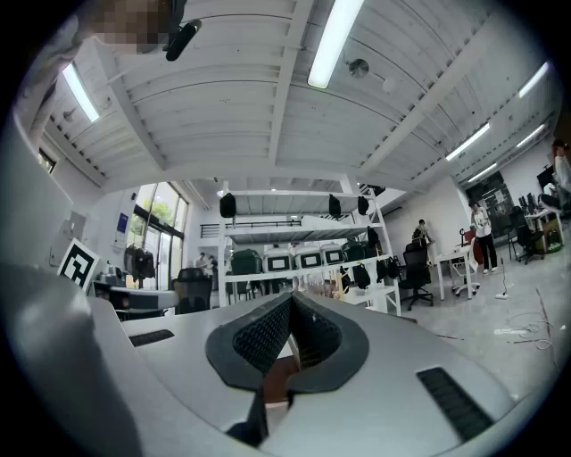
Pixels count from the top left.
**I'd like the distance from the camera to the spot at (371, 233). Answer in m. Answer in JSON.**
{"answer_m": 1.439}

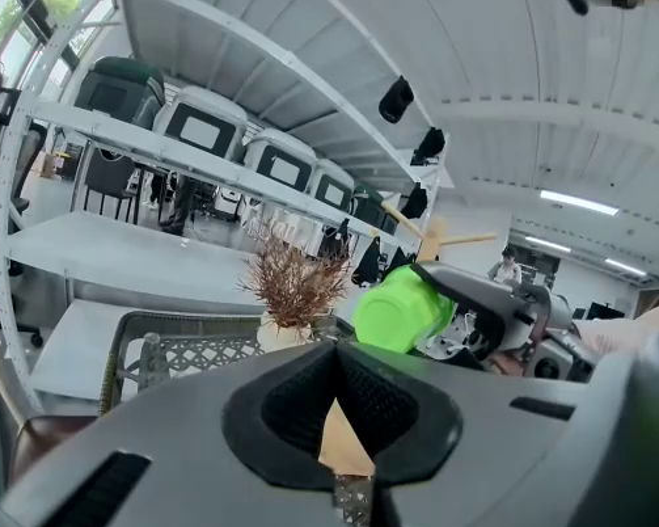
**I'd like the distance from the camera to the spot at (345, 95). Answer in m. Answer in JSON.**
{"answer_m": 1.036}

